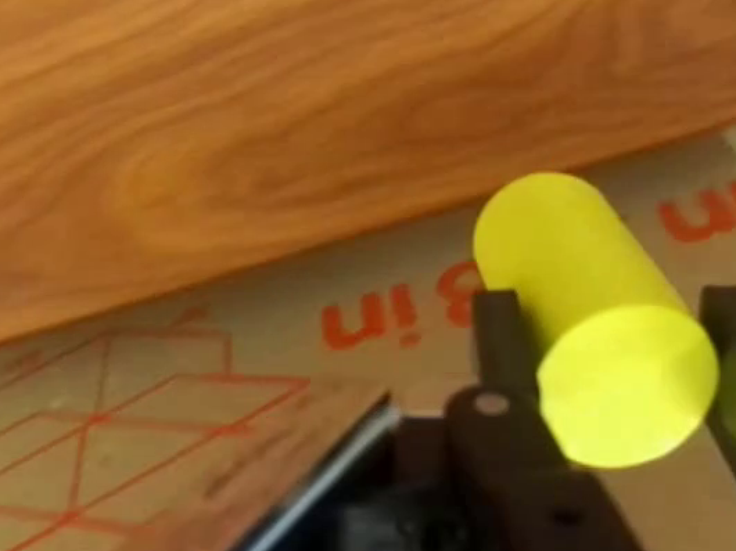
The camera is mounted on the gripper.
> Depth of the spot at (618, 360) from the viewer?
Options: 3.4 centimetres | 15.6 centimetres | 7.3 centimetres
15.6 centimetres
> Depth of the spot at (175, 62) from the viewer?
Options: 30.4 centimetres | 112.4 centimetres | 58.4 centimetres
30.4 centimetres
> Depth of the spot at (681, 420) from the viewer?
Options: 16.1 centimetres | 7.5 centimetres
16.1 centimetres
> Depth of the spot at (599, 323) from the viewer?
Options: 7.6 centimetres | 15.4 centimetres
15.4 centimetres
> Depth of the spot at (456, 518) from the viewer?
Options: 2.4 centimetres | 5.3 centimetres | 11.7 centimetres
11.7 centimetres
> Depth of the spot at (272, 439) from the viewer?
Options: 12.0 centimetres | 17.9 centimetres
12.0 centimetres
